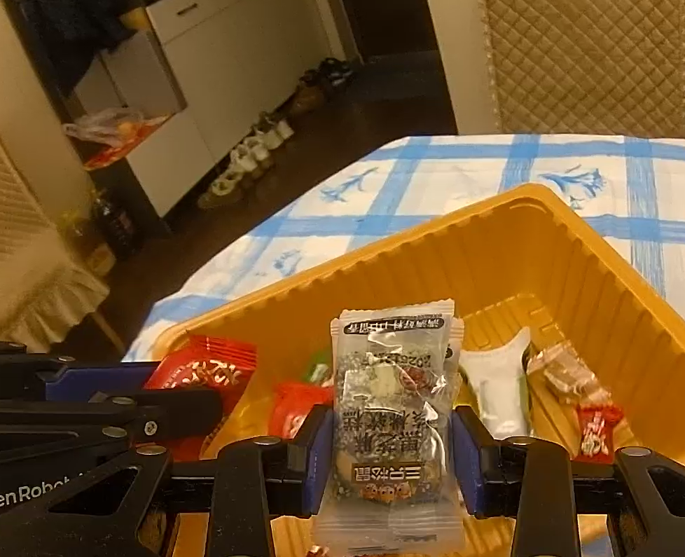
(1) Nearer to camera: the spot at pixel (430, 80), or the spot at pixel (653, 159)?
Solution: The spot at pixel (653, 159)
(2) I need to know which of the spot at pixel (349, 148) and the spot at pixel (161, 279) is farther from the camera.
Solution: The spot at pixel (349, 148)
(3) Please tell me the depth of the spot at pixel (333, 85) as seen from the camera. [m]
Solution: 2.74 meters
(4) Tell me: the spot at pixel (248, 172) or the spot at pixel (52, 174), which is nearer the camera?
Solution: The spot at pixel (52, 174)
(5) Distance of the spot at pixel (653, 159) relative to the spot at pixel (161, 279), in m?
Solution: 1.81 meters
